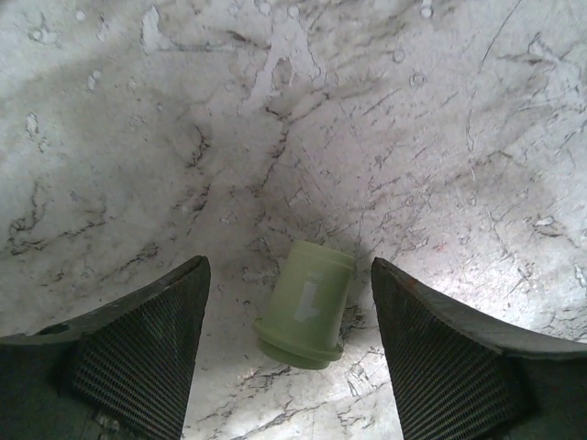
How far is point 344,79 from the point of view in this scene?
0.148 metres

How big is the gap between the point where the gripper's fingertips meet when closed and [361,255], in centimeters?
3.6

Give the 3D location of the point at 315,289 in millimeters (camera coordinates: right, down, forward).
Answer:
(8, 24, 129)

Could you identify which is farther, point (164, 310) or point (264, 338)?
point (264, 338)

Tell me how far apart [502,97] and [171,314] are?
0.150 m

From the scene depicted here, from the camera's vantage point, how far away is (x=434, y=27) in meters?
0.145

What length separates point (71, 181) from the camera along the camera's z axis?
0.157 m

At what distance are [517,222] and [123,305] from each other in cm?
15.2

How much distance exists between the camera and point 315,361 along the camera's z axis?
12.7 cm

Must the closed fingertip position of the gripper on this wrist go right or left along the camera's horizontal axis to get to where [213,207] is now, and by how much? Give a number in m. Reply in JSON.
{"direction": "left", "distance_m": 0.028}

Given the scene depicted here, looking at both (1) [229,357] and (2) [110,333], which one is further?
(1) [229,357]

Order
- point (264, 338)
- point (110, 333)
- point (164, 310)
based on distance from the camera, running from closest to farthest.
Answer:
point (110, 333) < point (164, 310) < point (264, 338)

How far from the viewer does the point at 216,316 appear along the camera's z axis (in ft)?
0.523

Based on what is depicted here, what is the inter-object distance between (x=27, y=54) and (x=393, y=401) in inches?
8.65

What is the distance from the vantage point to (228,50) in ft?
0.488

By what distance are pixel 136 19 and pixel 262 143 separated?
0.243ft

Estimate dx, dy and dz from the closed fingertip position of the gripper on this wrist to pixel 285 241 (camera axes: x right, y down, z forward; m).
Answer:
(0.003, -0.009, 0.005)

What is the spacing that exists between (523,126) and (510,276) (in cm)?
6.3

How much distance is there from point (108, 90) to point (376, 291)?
140 millimetres

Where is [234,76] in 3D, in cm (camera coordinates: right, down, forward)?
(-2.5, -6.1, 15.0)

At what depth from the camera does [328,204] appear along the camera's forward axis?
15.3 cm

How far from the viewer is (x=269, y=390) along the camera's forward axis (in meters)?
0.162

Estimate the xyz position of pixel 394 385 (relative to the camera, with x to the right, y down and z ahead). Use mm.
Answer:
(33, 54, 117)

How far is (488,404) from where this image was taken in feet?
0.208

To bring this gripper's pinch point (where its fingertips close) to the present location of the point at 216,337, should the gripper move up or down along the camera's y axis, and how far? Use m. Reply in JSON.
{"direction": "down", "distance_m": 0.034}

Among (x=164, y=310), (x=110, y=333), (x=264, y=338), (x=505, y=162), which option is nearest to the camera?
(x=110, y=333)

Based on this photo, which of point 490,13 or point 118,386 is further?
point 490,13
